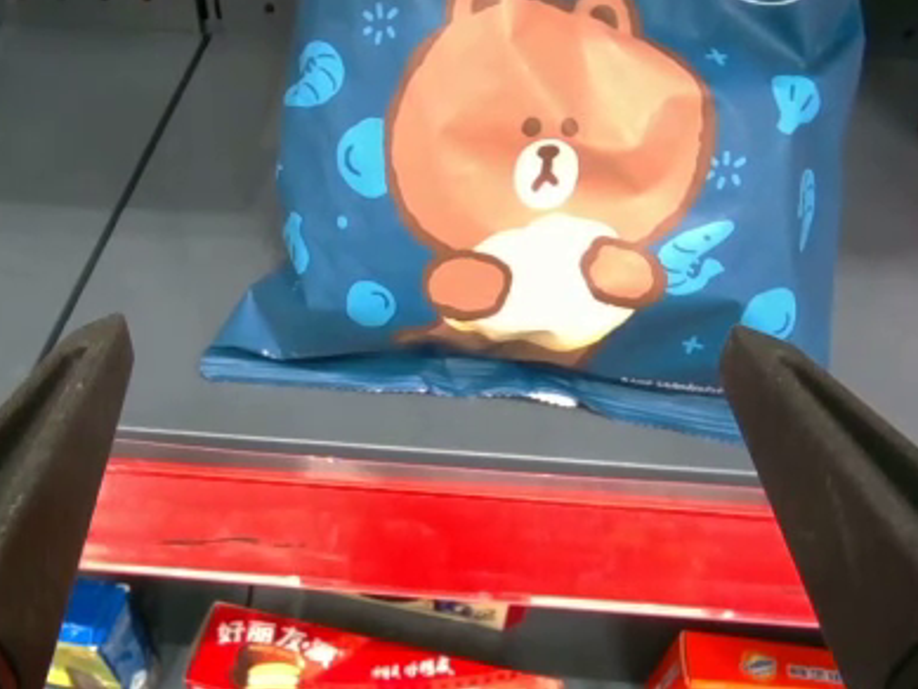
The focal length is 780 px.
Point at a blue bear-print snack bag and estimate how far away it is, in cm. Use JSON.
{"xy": [572, 100], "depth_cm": 17.2}
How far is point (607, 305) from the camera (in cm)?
18.9
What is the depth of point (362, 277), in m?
0.20
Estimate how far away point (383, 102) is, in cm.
17.8
